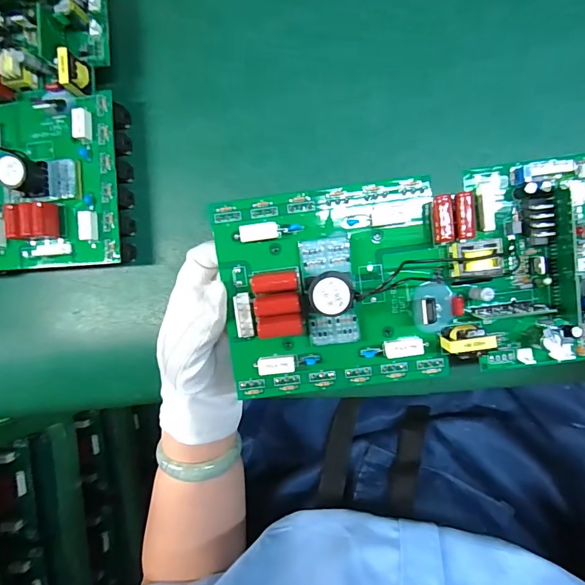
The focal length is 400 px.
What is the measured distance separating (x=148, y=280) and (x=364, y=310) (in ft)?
0.663

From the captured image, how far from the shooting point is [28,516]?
490 millimetres

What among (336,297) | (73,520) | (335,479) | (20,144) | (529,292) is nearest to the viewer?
(336,297)

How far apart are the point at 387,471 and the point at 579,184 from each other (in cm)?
28.9

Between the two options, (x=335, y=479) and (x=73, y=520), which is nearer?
(x=335, y=479)

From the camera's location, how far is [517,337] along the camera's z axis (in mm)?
247

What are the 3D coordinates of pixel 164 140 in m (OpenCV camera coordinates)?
(-0.108, -0.129, 0.352)

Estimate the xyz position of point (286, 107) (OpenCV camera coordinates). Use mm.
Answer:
(-4, -149, 330)

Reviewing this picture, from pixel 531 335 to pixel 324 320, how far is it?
0.129 meters

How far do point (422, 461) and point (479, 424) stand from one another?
0.249 feet

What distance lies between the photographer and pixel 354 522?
30.9 cm

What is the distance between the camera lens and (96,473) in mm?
610

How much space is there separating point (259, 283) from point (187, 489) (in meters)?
0.197

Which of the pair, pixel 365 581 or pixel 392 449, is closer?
pixel 365 581

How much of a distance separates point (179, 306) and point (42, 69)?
221mm

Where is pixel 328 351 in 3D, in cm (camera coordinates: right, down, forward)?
(2.3, 3.8, 25.6)

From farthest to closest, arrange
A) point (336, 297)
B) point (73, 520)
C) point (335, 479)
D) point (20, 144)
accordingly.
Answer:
point (73, 520) > point (335, 479) > point (20, 144) > point (336, 297)

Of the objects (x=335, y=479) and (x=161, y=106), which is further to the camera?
(x=335, y=479)

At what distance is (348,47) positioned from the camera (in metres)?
0.316

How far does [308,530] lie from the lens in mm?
315

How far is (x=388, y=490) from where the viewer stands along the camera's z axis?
1.204 feet

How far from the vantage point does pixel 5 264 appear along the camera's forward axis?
1.141 feet

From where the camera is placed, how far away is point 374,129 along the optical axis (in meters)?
0.320
